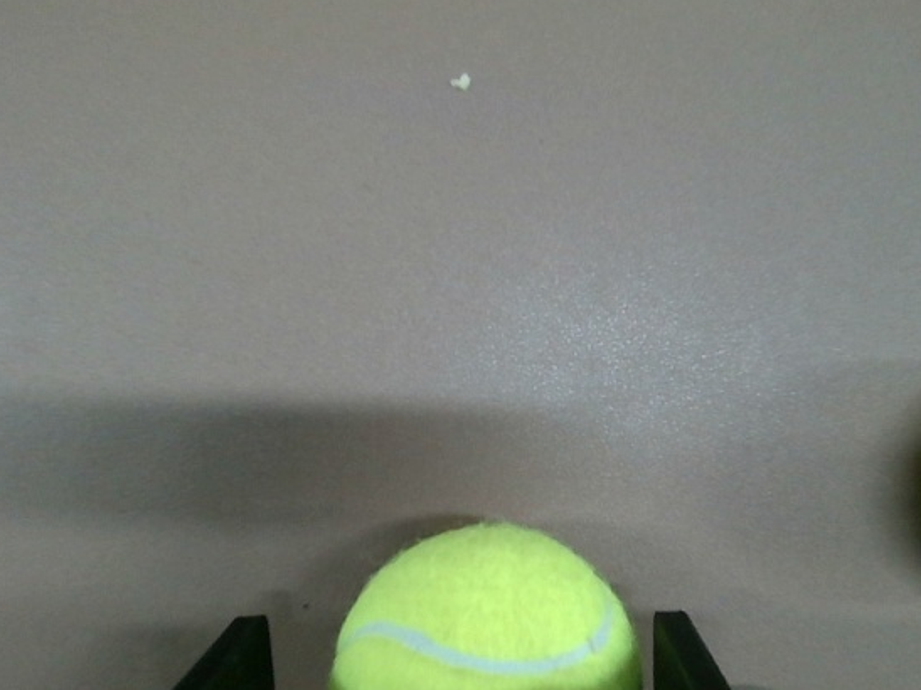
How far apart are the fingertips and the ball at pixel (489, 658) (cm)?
Approximately 5.1 cm.

